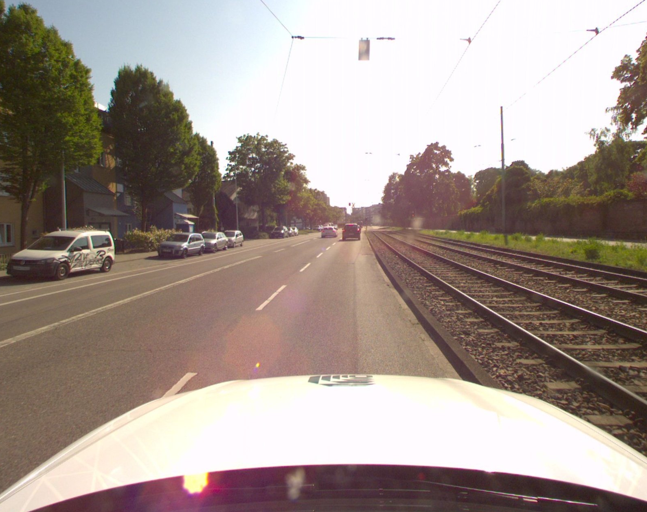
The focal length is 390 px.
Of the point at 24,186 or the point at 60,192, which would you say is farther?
the point at 60,192

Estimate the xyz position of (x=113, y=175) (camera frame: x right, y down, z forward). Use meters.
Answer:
(-16.33, -6.20, 30.92)

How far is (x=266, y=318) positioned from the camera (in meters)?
6.88

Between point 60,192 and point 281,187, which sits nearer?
point 60,192

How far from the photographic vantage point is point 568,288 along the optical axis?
868 centimetres

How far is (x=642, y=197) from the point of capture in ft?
65.5

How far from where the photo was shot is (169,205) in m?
35.1

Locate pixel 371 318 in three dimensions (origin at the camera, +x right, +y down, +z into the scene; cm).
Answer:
(80, 101, 660)

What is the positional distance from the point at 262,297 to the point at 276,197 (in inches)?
2003

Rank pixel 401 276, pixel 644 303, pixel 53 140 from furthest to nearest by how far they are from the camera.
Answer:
pixel 53 140
pixel 401 276
pixel 644 303

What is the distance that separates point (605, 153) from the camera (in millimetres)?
42735

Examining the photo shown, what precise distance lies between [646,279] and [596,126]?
46.6m

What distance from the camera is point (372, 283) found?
34.6 ft

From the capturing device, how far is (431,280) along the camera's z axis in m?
10.6

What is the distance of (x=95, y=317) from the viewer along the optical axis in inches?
278

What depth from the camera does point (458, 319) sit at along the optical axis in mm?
6340

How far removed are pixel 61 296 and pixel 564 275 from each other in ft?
43.5

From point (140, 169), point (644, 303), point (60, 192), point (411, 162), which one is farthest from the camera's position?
point (411, 162)

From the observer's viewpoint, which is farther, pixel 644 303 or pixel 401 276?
pixel 401 276

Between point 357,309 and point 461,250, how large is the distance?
15457 mm

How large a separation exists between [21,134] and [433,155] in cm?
6631

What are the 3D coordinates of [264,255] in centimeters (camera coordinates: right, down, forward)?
(-309, -5, 2094)

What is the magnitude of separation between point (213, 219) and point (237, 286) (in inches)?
1298
